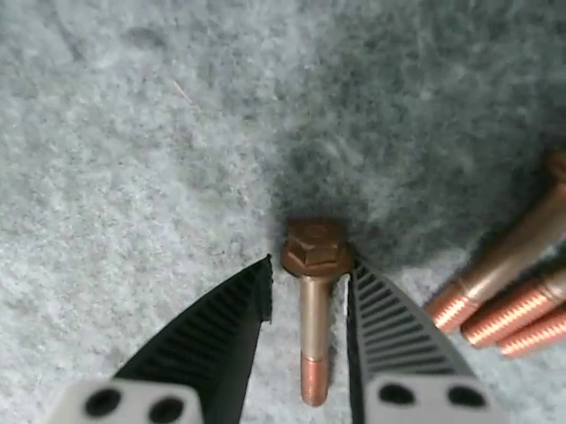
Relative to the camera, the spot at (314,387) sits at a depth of 6 inches.
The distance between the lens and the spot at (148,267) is 6 inches.
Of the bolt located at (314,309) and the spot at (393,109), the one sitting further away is the bolt located at (314,309).
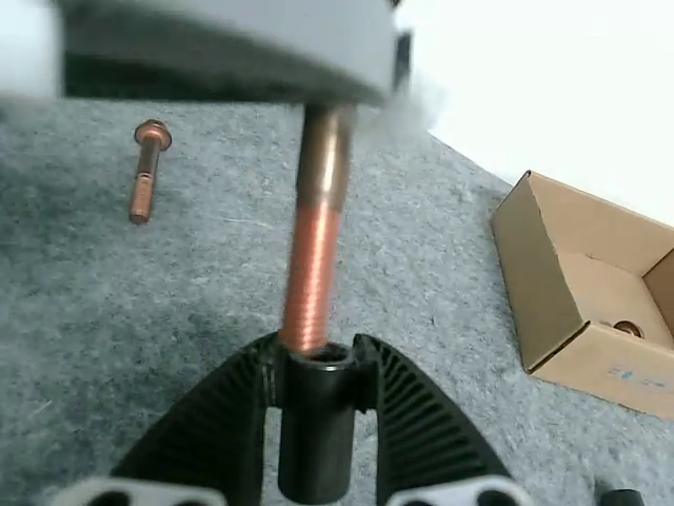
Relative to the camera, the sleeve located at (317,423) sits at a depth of 4 inches.
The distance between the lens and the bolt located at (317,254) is 4 inches.
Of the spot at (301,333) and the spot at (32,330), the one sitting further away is the spot at (32,330).
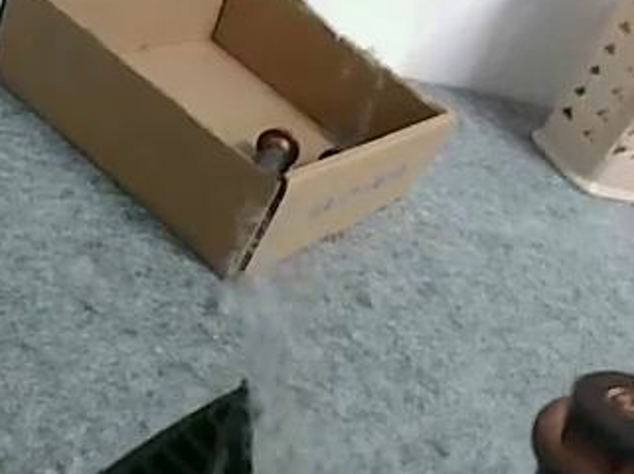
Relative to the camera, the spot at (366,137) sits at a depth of 17 inches.
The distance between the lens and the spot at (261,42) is 17 inches.
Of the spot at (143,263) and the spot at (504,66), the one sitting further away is the spot at (504,66).
